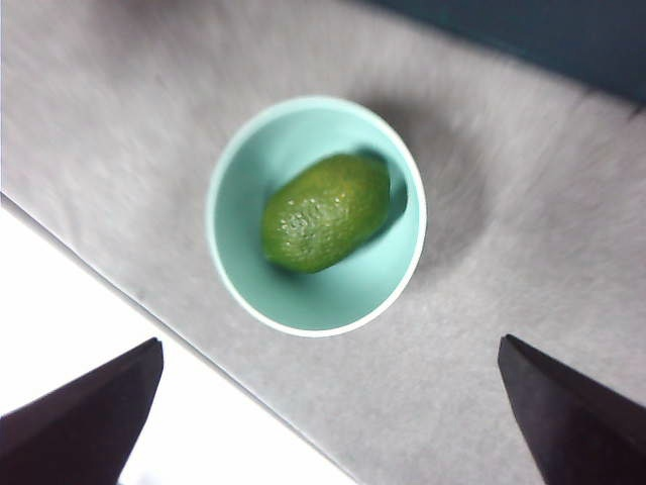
1. Which one is closer up, the spot at (x=142, y=174) or the bowl at (x=217, y=201)?
the bowl at (x=217, y=201)
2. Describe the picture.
A wrist or gripper camera looks down at a bumpy green fruit, possibly an avocado or lime, in a light teal bowl on a mottled grey surface, with dark gripper fingers at the lower corners.
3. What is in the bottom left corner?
A dark gripper finger
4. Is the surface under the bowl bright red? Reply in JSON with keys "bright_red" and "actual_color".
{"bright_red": false, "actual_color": "grey"}
